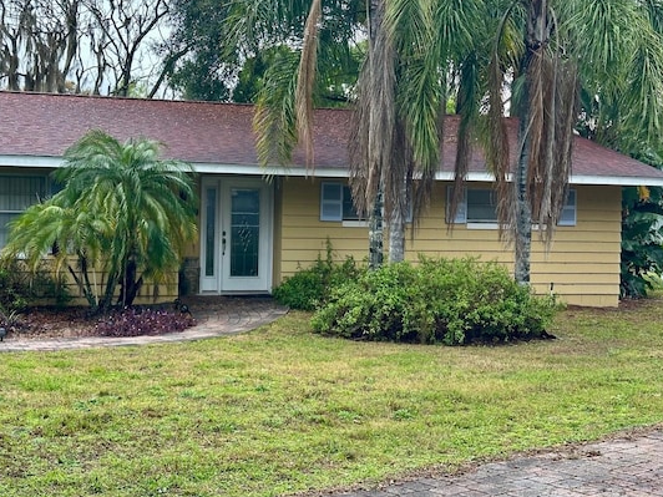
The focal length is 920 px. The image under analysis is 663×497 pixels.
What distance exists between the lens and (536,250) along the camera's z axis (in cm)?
1698

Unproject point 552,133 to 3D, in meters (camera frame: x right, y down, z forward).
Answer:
(2.81, -1.46, 11.71)

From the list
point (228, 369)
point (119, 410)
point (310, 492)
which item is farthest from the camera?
point (228, 369)

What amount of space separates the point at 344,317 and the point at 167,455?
5.98 metres

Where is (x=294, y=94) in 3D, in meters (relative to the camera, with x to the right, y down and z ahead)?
(-0.53, -2.23, 13.27)

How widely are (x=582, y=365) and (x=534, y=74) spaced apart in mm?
4014

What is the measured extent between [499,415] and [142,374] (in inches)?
138

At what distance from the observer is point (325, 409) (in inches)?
299

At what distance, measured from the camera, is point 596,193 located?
677 inches

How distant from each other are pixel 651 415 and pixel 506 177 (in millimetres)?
5648

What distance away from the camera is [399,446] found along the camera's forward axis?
257 inches

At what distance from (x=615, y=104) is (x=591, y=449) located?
8.53m

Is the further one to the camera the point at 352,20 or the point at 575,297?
the point at 575,297

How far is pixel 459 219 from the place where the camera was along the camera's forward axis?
1647cm

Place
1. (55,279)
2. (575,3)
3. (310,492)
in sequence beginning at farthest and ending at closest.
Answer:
(55,279)
(575,3)
(310,492)

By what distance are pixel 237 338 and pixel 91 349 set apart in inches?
75.9

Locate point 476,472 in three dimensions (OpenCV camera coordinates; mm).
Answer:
(928, 1434, 5912)

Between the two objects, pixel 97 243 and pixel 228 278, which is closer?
pixel 97 243

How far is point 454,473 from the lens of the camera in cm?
587

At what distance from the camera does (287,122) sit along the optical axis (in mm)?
13411

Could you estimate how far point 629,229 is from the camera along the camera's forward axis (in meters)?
18.9

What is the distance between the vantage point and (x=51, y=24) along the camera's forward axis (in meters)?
27.2

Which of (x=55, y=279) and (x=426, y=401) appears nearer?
(x=426, y=401)
